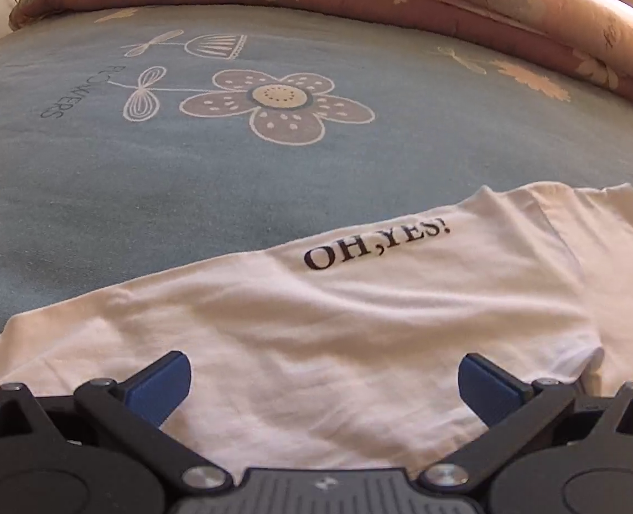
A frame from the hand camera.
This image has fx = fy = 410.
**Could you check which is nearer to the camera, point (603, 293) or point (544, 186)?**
Point (603, 293).

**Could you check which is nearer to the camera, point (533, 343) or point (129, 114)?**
Point (533, 343).

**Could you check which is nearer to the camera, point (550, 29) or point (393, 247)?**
Point (393, 247).

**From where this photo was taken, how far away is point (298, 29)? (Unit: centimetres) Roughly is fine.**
59 centimetres.

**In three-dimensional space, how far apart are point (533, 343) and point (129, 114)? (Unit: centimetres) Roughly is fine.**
35 centimetres.

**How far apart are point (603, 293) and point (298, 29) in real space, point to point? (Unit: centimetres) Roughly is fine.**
57 centimetres.

